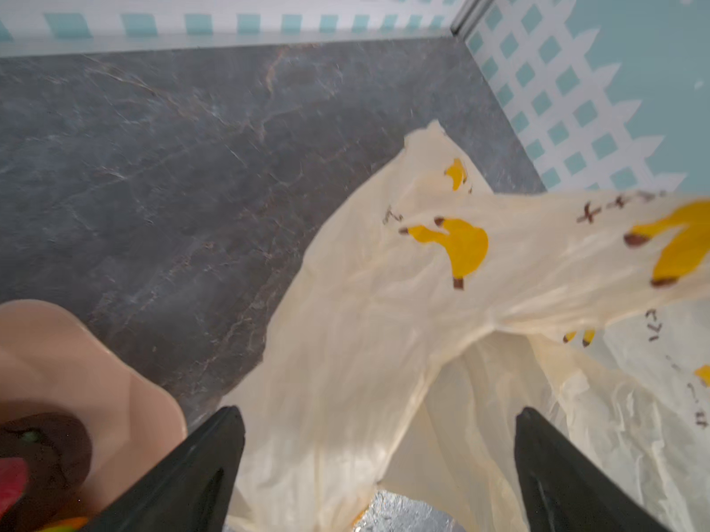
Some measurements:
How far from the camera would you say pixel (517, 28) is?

About 50.5 centimetres.

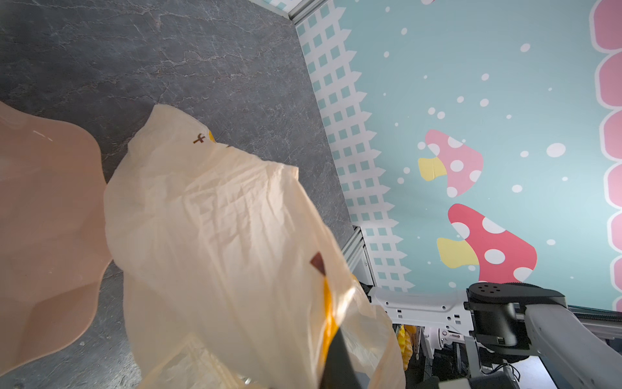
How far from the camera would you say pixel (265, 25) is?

About 58.7 centimetres.

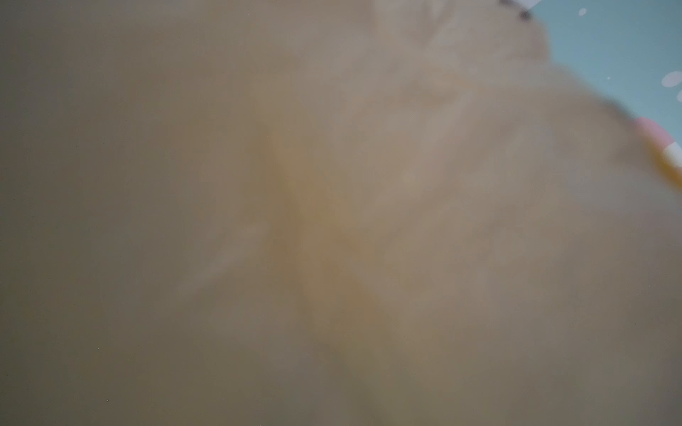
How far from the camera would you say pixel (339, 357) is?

About 7.5 centimetres.

